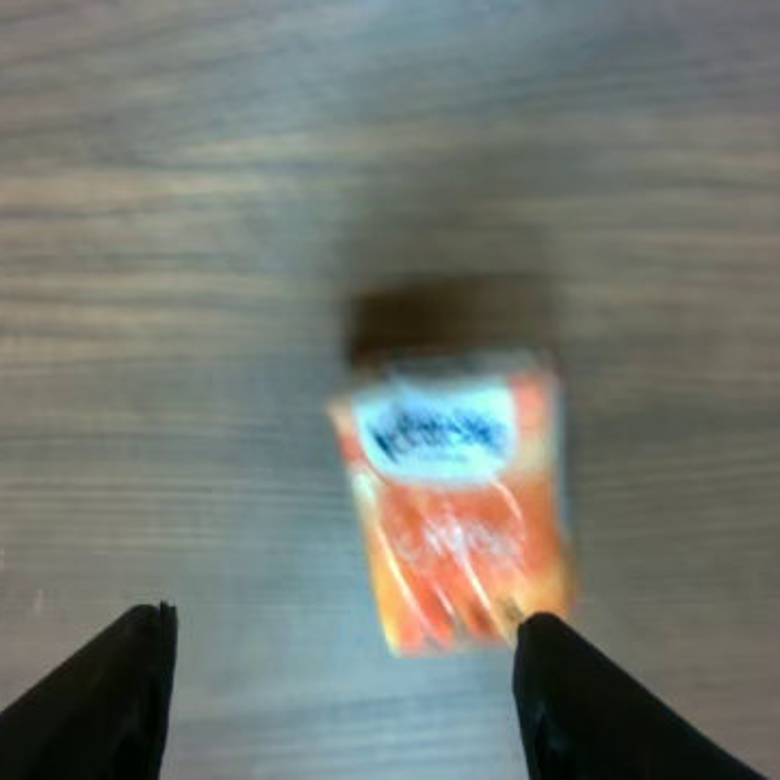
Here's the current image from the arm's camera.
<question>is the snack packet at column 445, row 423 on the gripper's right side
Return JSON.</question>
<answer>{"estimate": true}</answer>
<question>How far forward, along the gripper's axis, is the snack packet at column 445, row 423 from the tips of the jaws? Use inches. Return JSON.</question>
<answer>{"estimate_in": 2.6}</answer>
